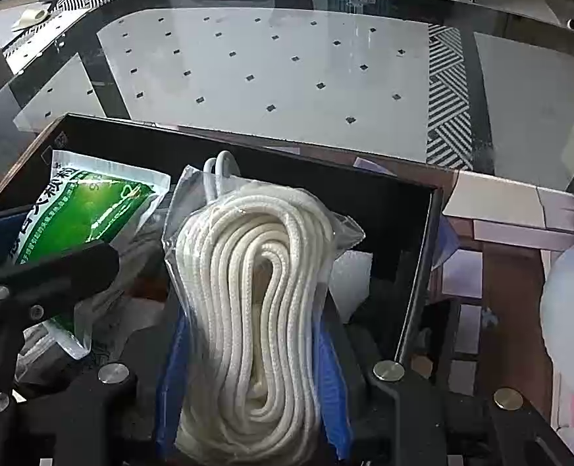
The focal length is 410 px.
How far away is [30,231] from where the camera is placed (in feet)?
0.434

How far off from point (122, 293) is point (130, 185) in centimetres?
4.1

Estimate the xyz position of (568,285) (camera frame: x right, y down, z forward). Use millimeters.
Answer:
(154, 32, 180)

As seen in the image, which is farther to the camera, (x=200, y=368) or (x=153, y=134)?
(x=153, y=134)

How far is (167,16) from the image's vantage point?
0.454 m

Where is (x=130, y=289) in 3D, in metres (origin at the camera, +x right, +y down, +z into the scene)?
(-0.059, 0.023, 0.146)

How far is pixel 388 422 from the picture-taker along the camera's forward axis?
72mm

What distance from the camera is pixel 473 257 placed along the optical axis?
0.196 m

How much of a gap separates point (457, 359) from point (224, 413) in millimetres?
118

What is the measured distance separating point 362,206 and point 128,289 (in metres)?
0.093

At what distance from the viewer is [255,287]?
0.337ft

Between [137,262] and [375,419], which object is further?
[137,262]

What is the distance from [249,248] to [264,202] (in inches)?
0.50

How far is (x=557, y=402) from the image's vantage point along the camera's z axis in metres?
0.147

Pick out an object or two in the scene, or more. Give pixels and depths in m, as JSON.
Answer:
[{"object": "sachet", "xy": [84, 224], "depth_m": 0.134}]

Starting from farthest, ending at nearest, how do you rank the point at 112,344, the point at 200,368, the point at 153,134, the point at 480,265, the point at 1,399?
the point at 480,265 → the point at 153,134 → the point at 112,344 → the point at 200,368 → the point at 1,399

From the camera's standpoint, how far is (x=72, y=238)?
132mm

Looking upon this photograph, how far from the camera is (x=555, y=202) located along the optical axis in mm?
211
